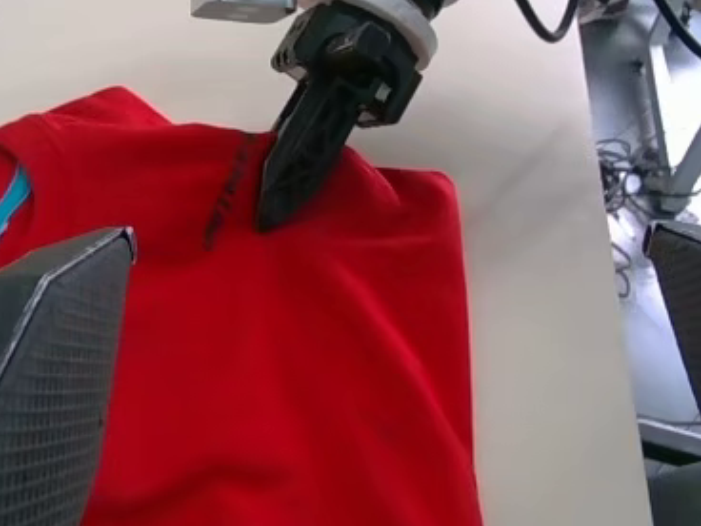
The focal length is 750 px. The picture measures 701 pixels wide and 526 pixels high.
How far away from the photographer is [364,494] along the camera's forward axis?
0.878 feet

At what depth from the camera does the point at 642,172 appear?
1.408 metres

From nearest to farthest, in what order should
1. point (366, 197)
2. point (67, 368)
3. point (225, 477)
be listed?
point (67, 368) → point (225, 477) → point (366, 197)

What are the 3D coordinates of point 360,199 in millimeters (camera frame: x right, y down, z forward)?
(5, -31, 359)

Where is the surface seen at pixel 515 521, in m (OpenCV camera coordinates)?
(0.057, 0.090, 0.275)

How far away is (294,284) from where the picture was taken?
32.3 cm

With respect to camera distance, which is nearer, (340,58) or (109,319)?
(109,319)

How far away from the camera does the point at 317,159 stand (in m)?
0.335

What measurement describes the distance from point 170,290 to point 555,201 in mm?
208

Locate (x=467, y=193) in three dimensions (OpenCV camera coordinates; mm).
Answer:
(60, -37, 390)

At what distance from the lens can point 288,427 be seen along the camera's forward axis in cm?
28.0

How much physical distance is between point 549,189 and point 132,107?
0.745 feet

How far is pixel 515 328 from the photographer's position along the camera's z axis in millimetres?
335

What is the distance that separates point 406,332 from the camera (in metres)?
0.316

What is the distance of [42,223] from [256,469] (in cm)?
14.6

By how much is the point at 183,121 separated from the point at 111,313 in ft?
1.047

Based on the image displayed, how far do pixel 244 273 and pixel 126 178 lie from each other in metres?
0.079

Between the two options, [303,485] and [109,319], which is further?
[303,485]

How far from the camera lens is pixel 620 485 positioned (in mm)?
293

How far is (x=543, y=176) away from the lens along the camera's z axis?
41.2 centimetres

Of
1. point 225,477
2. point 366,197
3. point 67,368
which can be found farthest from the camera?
point 366,197

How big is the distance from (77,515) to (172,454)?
7.54 inches

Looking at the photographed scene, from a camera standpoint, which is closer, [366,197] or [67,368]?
[67,368]
